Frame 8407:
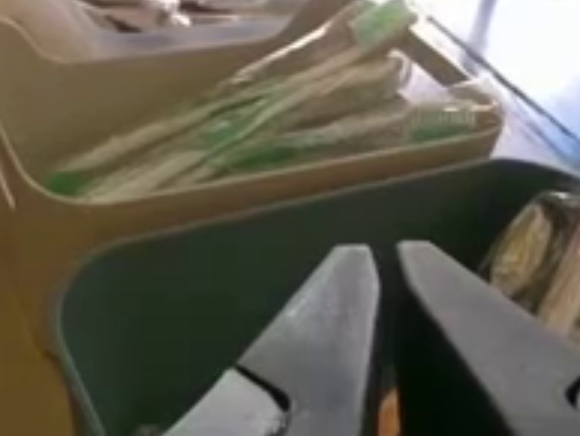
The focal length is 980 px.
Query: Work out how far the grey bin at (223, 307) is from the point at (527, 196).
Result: roughly 4.8 in
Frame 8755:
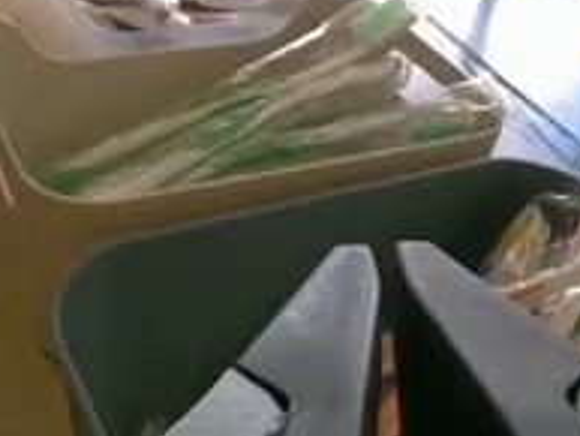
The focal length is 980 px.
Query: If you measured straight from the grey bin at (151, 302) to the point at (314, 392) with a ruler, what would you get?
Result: roughly 9.5 in
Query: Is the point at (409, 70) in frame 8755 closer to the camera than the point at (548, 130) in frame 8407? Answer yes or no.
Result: yes
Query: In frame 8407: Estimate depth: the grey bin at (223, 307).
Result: roughly 12.8 in
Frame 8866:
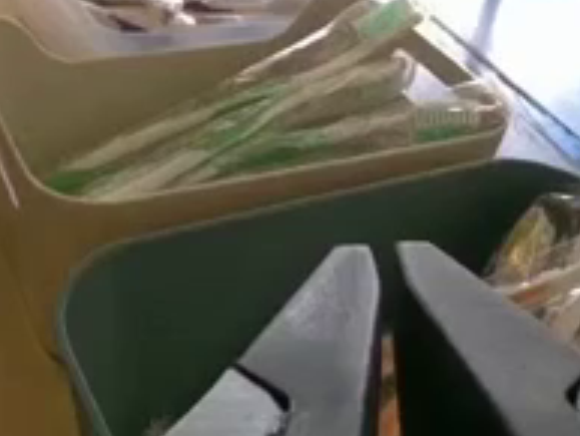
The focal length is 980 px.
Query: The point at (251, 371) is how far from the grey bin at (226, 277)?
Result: roughly 9.6 in
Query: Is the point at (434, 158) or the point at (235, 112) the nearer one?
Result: the point at (434, 158)
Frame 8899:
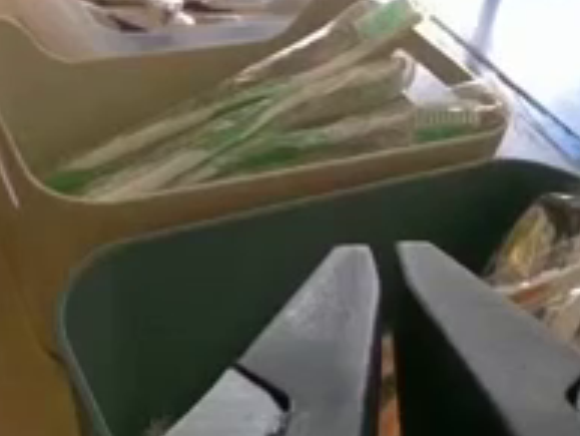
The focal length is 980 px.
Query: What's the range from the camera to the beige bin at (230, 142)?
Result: roughly 16.0 in
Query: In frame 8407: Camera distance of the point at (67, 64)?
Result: roughly 16.3 in
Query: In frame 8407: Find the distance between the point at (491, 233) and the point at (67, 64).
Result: roughly 7.5 in
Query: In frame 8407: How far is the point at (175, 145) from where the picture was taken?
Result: roughly 16.3 in
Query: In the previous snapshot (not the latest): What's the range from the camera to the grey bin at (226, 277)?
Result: roughly 12.6 in
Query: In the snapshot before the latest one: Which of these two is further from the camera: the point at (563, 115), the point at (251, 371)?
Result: the point at (563, 115)
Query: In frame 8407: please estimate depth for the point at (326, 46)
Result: roughly 17.0 in
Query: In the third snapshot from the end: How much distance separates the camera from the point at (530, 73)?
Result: roughly 96.2 in
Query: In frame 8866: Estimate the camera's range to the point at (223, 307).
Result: roughly 12.7 in
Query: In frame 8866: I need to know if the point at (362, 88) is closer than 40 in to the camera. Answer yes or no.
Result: yes
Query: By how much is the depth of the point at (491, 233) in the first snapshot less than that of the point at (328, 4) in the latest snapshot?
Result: 3.4 in
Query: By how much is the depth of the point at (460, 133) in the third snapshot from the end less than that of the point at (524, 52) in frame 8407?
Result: 84.7 in
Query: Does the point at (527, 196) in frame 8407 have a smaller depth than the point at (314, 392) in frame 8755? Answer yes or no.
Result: no
